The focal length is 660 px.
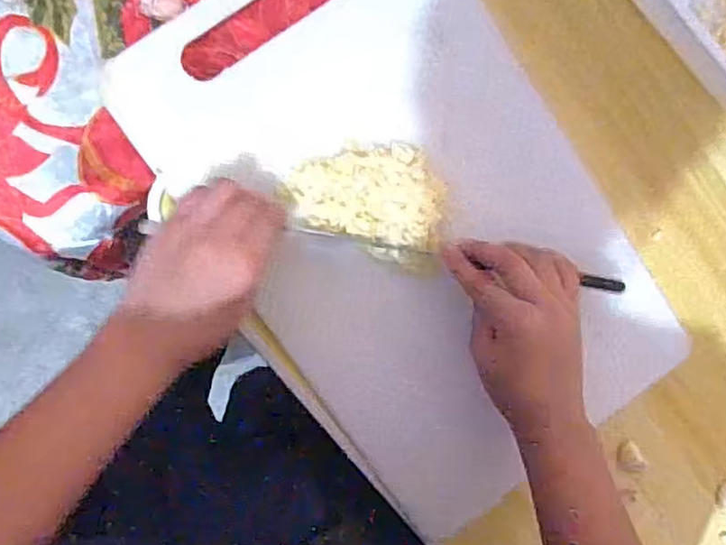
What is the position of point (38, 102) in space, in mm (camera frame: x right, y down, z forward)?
(-202, -106, 419)

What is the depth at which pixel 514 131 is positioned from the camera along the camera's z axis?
0.434 m

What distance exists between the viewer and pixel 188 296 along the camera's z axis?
0.339 metres

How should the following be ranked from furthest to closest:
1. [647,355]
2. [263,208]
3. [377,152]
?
[647,355] > [377,152] > [263,208]

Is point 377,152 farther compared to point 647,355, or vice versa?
point 647,355

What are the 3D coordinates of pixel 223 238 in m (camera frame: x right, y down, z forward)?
(-0.071, -0.017, 0.339)

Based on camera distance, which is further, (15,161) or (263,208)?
(15,161)

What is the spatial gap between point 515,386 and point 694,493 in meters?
0.198

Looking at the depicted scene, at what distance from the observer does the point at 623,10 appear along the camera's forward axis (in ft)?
1.423

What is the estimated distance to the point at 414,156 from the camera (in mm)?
406

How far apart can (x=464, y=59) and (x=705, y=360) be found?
26.6 centimetres

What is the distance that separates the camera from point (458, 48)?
42.4 centimetres

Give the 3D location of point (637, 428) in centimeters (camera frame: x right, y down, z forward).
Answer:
(19.1, 10.8, 45.0)

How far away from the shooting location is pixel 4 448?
29.9cm

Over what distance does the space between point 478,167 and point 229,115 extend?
162 millimetres

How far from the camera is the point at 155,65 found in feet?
1.279

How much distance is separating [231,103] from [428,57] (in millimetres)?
128

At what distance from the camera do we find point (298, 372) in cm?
41.7

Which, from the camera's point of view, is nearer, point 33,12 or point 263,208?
point 263,208

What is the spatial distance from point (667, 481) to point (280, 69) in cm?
38.5

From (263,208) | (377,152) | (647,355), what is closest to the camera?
(263,208)

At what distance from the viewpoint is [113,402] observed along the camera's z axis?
1.088ft

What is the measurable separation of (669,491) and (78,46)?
0.497 meters
